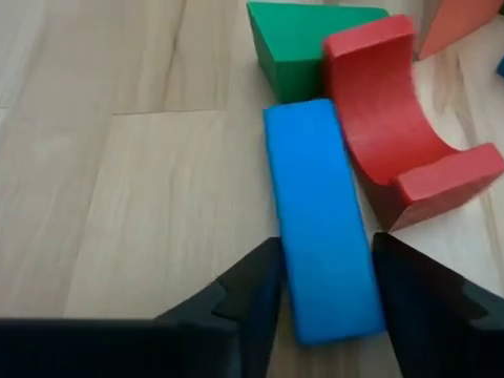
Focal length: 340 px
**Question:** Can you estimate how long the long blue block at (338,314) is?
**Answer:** 3 inches

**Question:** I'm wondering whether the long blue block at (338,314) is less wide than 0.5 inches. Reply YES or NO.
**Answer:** NO

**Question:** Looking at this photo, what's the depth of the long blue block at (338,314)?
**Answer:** 4 inches

